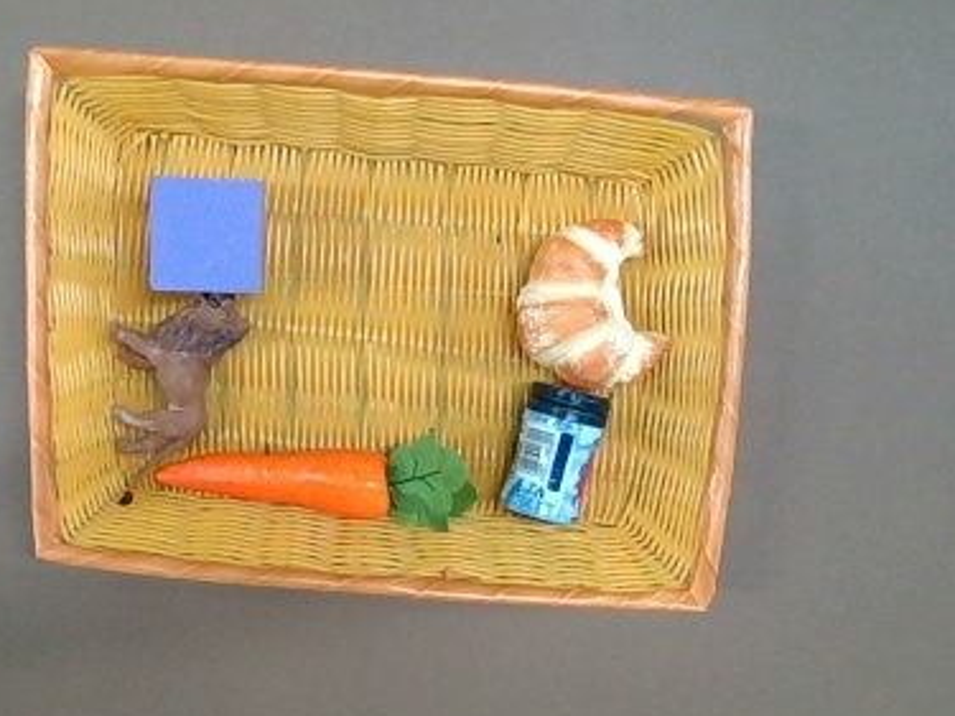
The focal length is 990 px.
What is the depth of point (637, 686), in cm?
62.3
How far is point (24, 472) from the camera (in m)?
0.604
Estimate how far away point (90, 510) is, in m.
0.570
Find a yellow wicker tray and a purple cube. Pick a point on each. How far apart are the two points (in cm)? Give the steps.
Yellow wicker tray: pixel (413, 187), depth ≈ 58.4 cm
Purple cube: pixel (205, 217), depth ≈ 52.6 cm
Gap in the image plane ≈ 11.8 cm
Depth gap = 58.4 - 52.6 = 5.8 cm
Total distance = √(gap in the image plane² + depth gap²) = √(11.8² + 5.8²) = 13.1 cm
